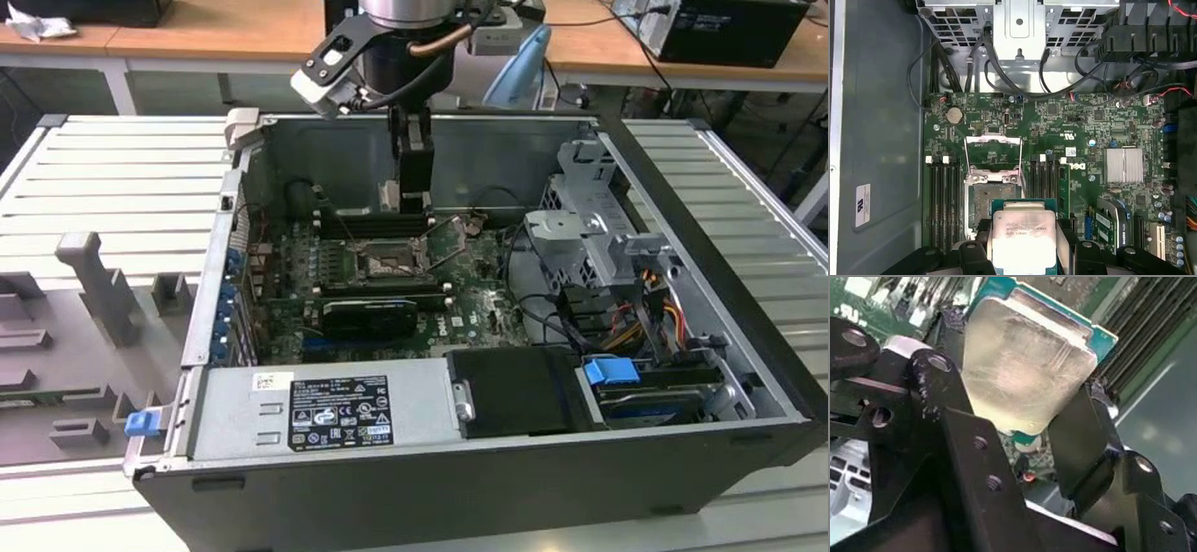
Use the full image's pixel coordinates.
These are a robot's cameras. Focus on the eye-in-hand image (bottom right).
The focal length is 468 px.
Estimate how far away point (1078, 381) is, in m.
0.148
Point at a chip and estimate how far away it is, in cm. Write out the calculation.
Position in the image: (1029, 354)
Edge pixels: (965, 327), (1075, 392)
Span in the image = √((1075 − 965)² + (392 − 327)²) = 128 px
Actual span ≈ 4.1 cm
Distance from the camera = focal length × actual span ÷ span in the image = 468 × 4.1 ÷ 128 = 15.0 cm
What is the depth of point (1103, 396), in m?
0.149
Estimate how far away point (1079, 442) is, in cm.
13.9
